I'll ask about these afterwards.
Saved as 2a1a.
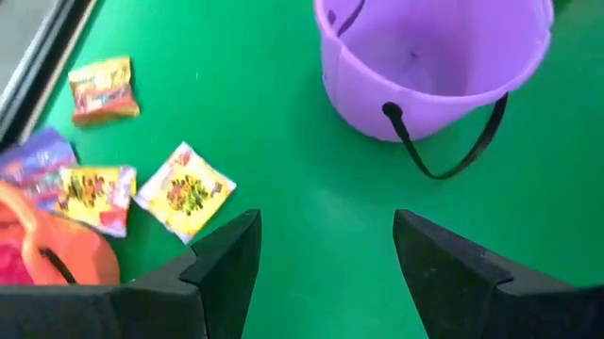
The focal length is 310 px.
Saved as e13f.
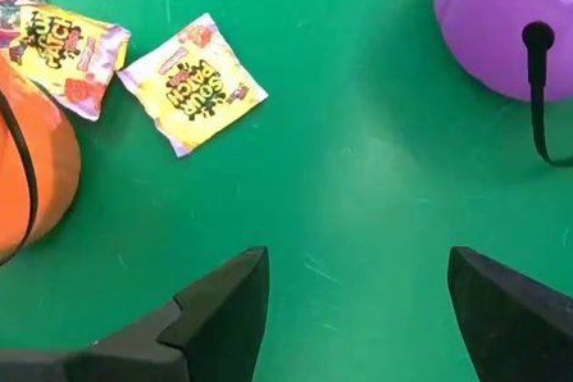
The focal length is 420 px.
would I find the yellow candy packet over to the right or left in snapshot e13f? left
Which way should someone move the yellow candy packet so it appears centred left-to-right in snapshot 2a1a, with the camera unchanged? right
